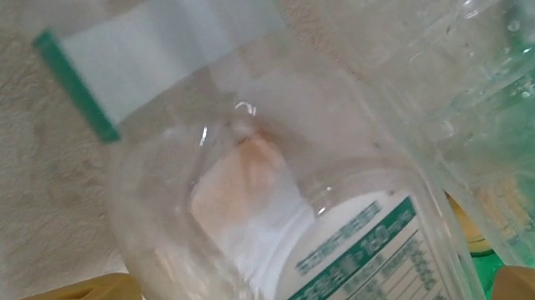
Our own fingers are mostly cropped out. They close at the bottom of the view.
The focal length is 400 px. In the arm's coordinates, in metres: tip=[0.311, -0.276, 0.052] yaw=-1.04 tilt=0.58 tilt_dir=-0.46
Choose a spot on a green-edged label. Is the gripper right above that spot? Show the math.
Green-edged label: at (45, 43)
Going straight down, the gripper lands at: (259, 238)
Error right in the picture: about -0.051 m
Error up in the picture: about 0.057 m
Picture right, in the arm's axes = (cos(yaw), sin(yaw)) = (cos(-1.04), sin(-1.04)) = (0.506, -0.862)
Picture up, in the arm's axes = (-sin(yaw), cos(yaw)) = (0.862, 0.506)
Move = error right * picture right + error up * picture up = -0.051 * (0.506, -0.862) + 0.057 * (0.862, 0.506) = (0.023, 0.073) m
Goal = tip + move = (0.311, -0.276) + (0.023, 0.073) = (0.334, -0.203) m
Distance to move = sqrt(0.023^2 + 0.073^2) = 0.077 m
Lined up (within 0.02 m)? 0.077 >= 0.02, so no
